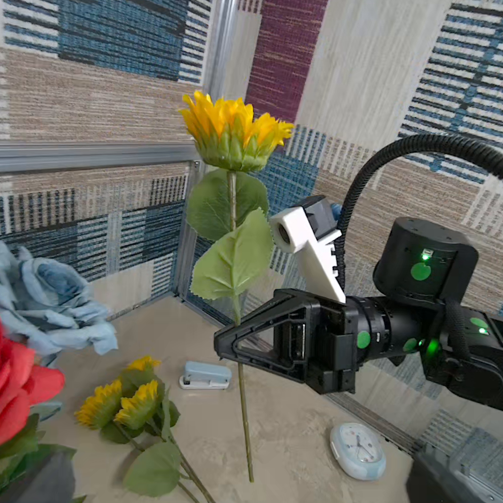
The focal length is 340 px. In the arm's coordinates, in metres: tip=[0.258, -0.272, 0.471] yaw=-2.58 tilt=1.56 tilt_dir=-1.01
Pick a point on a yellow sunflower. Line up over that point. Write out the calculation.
Yellow sunflower: at (233, 125)
Where the gripper would land: below the image
Error right in the image ≈ -0.026 m
Error up in the image ≈ 0.176 m
Image right, in the arm's axes = (cos(yaw), sin(yaw)) = (cos(-2.58), sin(-2.58)) = (-0.846, -0.533)
Image up, in the arm's axes = (-sin(yaw), cos(yaw)) = (0.533, -0.846)
Move = error right × image right + error up × image up = -0.026 × (-0.846, -0.533) + 0.176 × (0.533, -0.846) = (0.116, -0.135) m
Target = tip + move = (0.258, -0.272) + (0.116, -0.135) = (0.374, -0.407) m
Distance to move = √(0.116² + (-0.135)²) = 0.178 m
Lined up to begin with (within 0.02 m)? 0.178 ≥ 0.02, so no
